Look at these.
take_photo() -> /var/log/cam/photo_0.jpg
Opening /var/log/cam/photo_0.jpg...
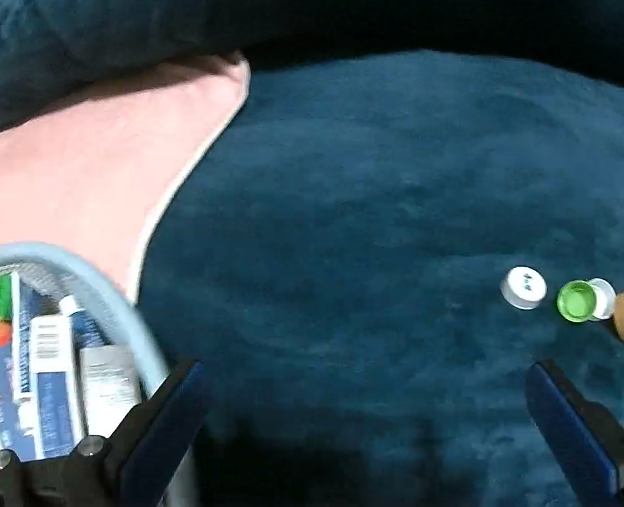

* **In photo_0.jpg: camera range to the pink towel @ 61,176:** 34.3 centimetres
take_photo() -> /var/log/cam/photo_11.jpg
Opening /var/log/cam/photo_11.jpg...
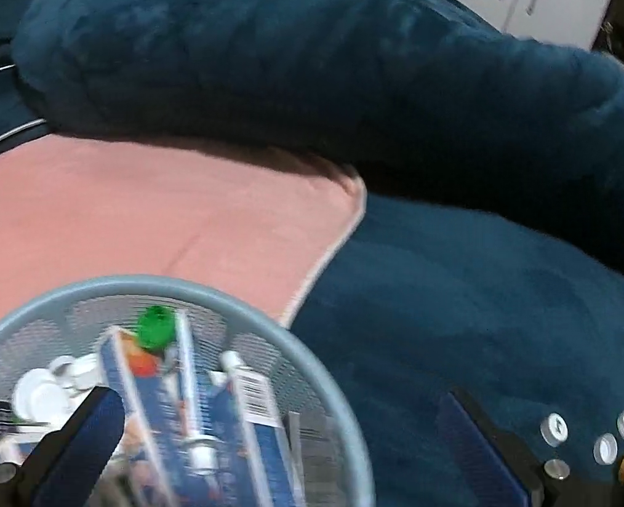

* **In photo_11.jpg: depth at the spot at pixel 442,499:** 23.2 centimetres
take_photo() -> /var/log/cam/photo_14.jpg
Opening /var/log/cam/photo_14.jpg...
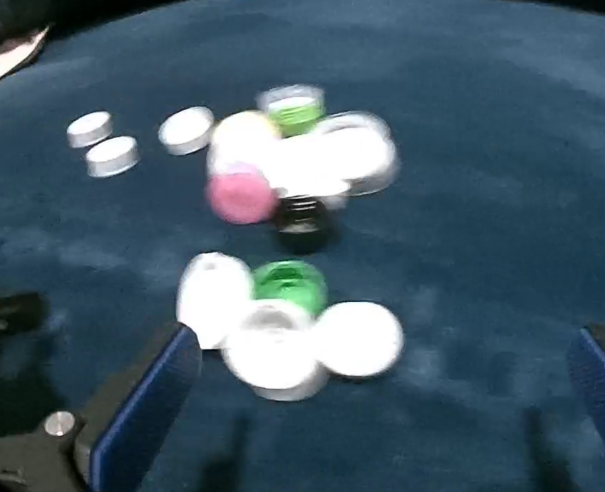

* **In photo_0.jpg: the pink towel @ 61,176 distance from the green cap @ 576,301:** 48.5 centimetres
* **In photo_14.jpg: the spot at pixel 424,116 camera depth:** 29.4 centimetres
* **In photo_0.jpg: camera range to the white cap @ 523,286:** 23.7 centimetres
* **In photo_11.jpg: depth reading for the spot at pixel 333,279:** 37.5 centimetres
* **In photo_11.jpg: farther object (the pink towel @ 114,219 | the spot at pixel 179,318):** The pink towel @ 114,219
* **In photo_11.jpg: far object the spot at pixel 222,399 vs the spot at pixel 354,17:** The spot at pixel 354,17
